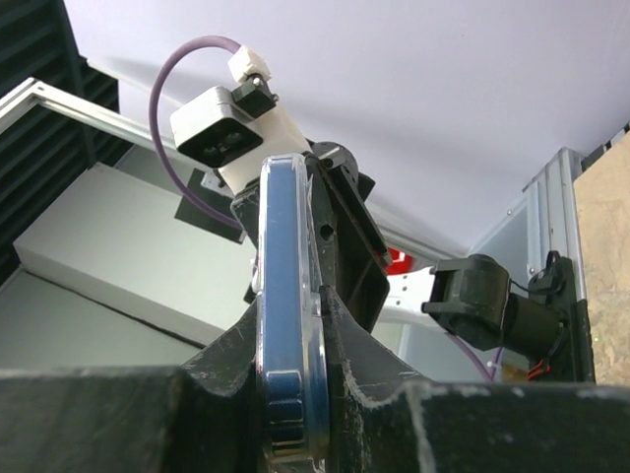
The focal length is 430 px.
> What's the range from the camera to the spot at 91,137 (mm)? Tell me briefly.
Looking through the camera, the spot at 91,137 is about 3100mm away.
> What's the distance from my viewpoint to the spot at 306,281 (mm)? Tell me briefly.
The z-distance from the camera to the spot at 306,281 is 87mm.
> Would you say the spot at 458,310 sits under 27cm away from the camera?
no
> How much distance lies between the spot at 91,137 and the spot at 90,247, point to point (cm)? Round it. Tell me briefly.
As the crow flies, the spot at 91,137 to the spot at 90,247 is 85cm.
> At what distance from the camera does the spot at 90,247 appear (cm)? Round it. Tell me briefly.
From the lens, the spot at 90,247 is about 287cm away.
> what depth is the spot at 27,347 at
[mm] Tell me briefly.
Relative to the camera, the spot at 27,347 sits at a depth of 2737mm.
